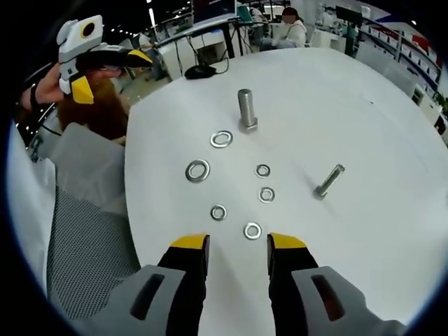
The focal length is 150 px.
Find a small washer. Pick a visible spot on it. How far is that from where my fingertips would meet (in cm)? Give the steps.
Where the fingertips would meet: at (233, 238), depth: about 12.5 cm
Small washer: at (253, 237), depth: about 14.6 cm
Forward = object depth - fingertip depth = 14.6 - 12.5 = 2.1 cm
Right of the fingertips: about 2.1 cm
Down from the fingertips: about 1.0 cm
Distance = sqrt(forward^2 + right^2 + down^2) = sqrt(2.1^2 + 2.1^2 + 1.0^2) = 3.1 cm
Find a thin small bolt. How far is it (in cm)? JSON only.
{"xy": [320, 192], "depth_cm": 14.5}
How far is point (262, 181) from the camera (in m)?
0.178
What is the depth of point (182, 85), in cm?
38.9
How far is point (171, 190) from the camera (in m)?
0.196
